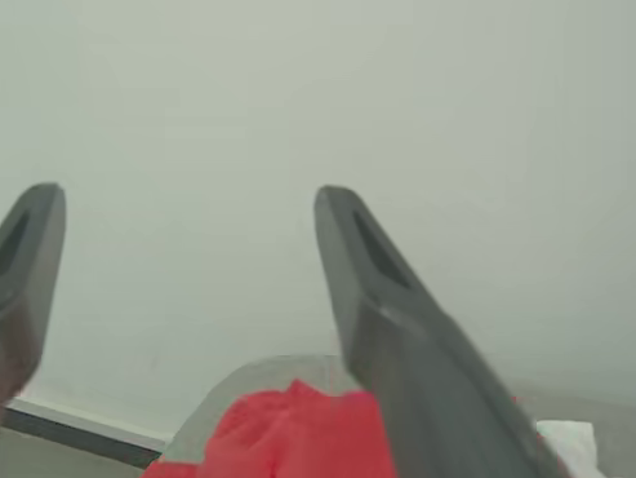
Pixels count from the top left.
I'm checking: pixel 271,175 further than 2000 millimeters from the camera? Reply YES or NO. NO
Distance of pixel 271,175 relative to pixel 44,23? That's roughly 337 millimeters.
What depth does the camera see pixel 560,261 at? Roughly 662 millimeters.
